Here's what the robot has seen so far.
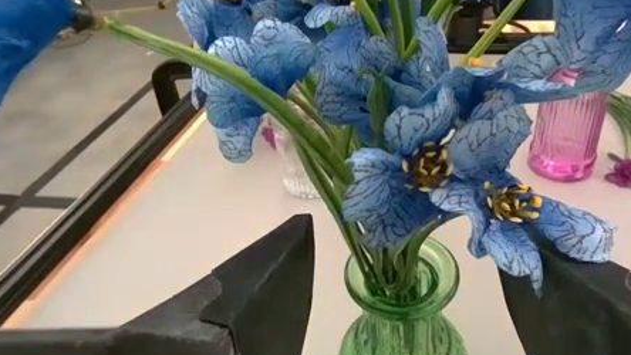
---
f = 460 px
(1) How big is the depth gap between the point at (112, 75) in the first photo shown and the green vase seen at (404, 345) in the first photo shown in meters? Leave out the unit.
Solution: 3.074
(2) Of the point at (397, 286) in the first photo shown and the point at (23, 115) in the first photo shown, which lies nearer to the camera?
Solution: point at (397, 286) in the first photo shown
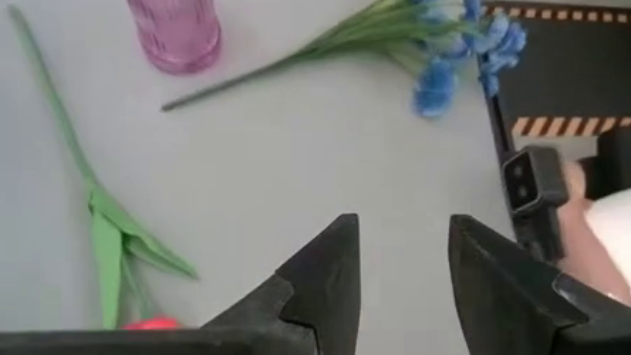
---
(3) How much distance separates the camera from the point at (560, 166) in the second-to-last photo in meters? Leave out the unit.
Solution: 0.432
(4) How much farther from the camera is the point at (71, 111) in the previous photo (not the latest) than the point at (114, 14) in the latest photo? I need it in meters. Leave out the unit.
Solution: 2.503
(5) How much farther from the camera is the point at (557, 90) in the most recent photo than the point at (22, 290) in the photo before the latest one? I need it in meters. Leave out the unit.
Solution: 1.047
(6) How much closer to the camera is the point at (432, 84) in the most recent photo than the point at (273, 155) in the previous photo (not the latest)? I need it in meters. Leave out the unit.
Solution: 0.148
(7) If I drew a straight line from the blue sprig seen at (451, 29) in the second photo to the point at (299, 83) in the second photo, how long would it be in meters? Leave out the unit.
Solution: 0.139
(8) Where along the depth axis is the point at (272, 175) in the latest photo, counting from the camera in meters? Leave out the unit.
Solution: 0.369
